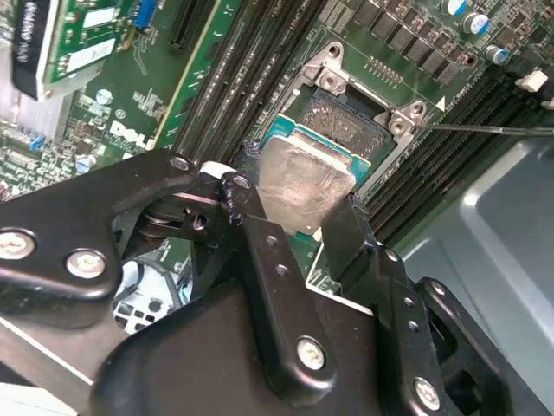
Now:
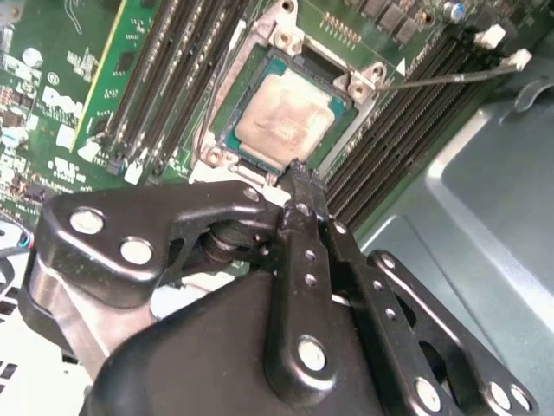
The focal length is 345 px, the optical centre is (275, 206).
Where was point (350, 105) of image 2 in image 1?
[389, 139]
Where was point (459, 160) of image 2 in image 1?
[494, 191]
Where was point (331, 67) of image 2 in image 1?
[373, 104]
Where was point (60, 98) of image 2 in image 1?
[125, 130]
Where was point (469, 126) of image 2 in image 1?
[506, 158]
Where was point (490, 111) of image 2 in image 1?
[529, 145]
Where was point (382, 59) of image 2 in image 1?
[422, 97]
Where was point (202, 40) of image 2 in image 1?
[254, 82]
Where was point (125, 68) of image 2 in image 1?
[185, 109]
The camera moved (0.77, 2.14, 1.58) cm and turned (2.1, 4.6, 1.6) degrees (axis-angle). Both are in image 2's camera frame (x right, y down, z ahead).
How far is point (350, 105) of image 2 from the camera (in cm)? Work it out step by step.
Match in image 1: (389, 139)
Lens distortion: small
Corrected for the turn = (389, 139) rotated by (-2.1, -4.6, -1.6) degrees = (357, 151)
Shift in y = 151 - 105 = 46 px
Pixels from centre = 151 - 206 = -55 px
Depth = (focal length * move down - pixels from centre * move ahead) / shift = (345 * 2.14 - (-55) * 1.58) / 46 = (738.3 - (-86.9)) / 46 = 825.2 / 46 = 17.9 cm
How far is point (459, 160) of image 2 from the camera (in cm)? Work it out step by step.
Match in image 1: (494, 191)
Lens distortion: small
Corrected for the turn = (494, 191) rotated by (-2.1, -4.6, -1.6) degrees = (456, 199)
Shift in y = 199 - 160 = 39 px
Pixels from centre = 199 - 206 = -7 px
Depth = (focal length * move down - pixels from centre * move ahead) / shift = (345 * 2.14 - (-7) * 1.58) / 39 = (738.3 - (-11.06)) / 39 = 749.36 / 39 = 19.2 cm
